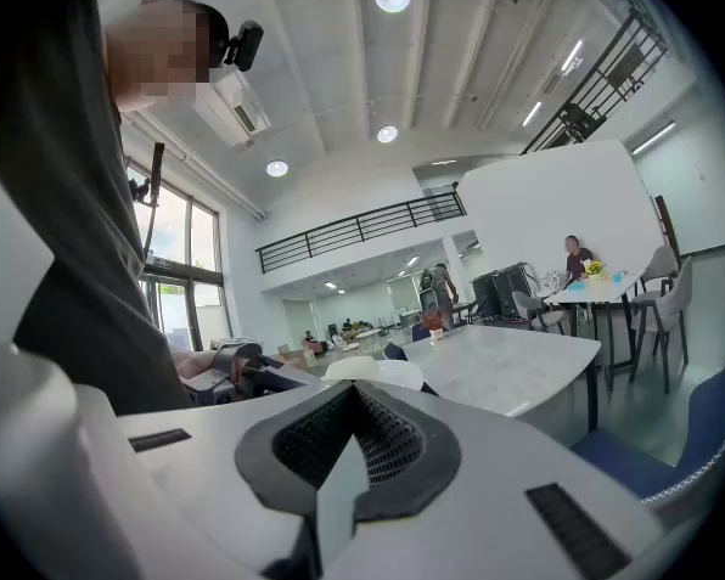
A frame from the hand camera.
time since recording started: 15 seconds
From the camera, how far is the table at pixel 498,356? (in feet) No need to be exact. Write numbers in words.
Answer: two feet
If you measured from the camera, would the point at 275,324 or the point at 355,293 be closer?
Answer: the point at 275,324
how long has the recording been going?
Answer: 15 seconds
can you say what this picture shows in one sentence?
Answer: a fisheye view over a gripper into a large white room with tables, chairs and several people.
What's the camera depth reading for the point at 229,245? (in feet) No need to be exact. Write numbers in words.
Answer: twelve feet
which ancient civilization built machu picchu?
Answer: the inca built machu picchu in the 15th century.
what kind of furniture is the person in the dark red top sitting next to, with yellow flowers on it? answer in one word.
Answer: table
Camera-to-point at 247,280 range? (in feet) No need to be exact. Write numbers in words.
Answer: fourteen feet
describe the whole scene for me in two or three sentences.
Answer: this is a bright, high-ceilinged room with white walls, tall windows and a black-railed balcony, seen through a wide fisheye lens. there are pale tables and chairs around the room, with a few people sitting or standing further back. a gripper fills the bottom of the view, and someone in dark clothes is close by on the left.
